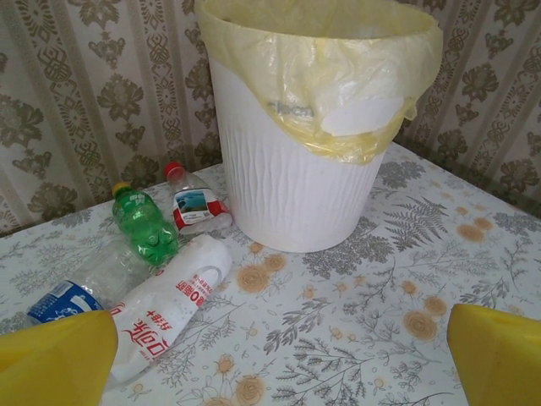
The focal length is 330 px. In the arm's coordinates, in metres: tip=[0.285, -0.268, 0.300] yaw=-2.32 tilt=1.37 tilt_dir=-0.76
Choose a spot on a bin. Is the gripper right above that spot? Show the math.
Bin: at (296, 186)
Spot straight below the gripper: below the picture
Error right in the picture ≈ 0.032 m
Error up in the picture ≈ 0.271 m
Picture right, in the arm's axes = (cos(yaw), sin(yaw)) = (cos(-2.32), sin(-2.32)) = (-0.681, -0.732)
Picture up, in the arm's axes = (-sin(yaw), cos(yaw)) = (0.732, -0.681)
Move = error right × picture right + error up × picture up = 0.032 × (-0.681, -0.732) + 0.271 × (0.732, -0.681) = (0.177, -0.208) m
Goal = tip + move = (0.285, -0.268) + (0.177, -0.208) = (0.462, -0.476) m
Distance to move = √(0.177² + (-0.208)²) = 0.273 m
Lined up (within 0.02 m)? 0.273 ≥ 0.02, so no
